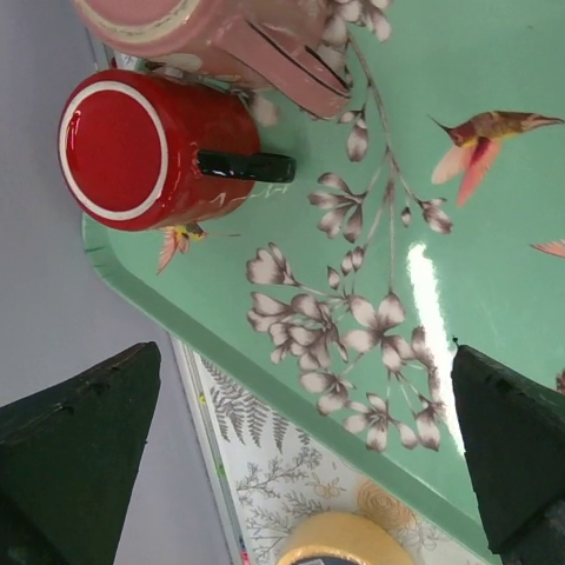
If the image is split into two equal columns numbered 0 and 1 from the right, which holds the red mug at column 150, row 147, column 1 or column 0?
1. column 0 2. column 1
2

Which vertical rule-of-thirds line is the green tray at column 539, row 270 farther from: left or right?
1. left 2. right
1

